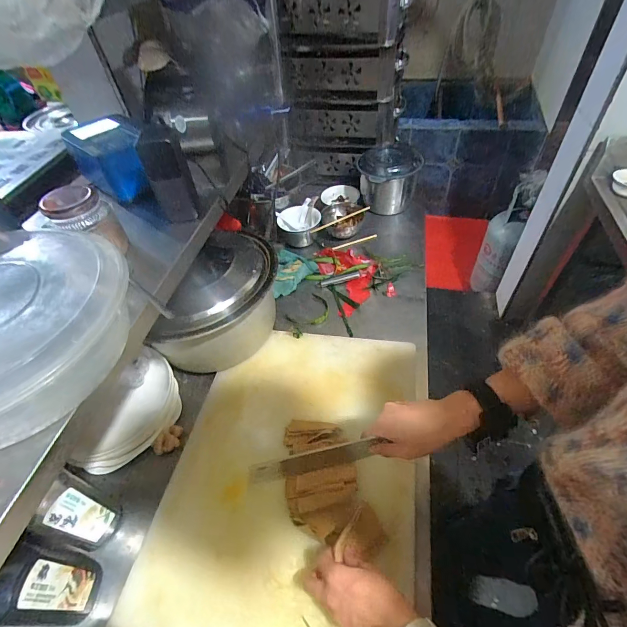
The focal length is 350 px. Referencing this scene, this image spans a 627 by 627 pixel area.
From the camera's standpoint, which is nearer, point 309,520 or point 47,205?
point 47,205

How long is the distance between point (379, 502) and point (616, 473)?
335mm

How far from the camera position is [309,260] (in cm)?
92.7

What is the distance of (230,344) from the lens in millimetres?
686

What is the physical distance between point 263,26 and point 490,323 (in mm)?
1445

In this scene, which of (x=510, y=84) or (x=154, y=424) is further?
(x=510, y=84)

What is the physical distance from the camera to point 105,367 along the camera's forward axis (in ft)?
1.230

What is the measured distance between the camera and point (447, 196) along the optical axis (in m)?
2.303

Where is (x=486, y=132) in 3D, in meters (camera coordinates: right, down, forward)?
(1.061, -1.104, 2.168)

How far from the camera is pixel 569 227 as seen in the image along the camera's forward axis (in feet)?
4.027

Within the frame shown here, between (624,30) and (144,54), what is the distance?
4.307 ft

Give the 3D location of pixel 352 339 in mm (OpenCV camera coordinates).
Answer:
(83, 56, 748)

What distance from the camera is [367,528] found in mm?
512

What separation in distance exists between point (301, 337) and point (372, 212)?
479 mm

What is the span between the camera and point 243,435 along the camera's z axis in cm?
65.0

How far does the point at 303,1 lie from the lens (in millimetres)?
878

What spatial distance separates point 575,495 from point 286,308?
637mm

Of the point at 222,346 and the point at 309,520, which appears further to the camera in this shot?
the point at 222,346

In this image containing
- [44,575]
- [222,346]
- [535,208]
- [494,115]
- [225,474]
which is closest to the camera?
[44,575]

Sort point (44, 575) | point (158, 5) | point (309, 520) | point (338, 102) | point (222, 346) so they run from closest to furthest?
point (44, 575) < point (309, 520) < point (222, 346) < point (158, 5) < point (338, 102)

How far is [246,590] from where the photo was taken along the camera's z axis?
484 millimetres

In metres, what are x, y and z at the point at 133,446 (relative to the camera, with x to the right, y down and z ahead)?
(-0.315, 0.232, 0.620)

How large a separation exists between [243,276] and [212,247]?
0.251 ft
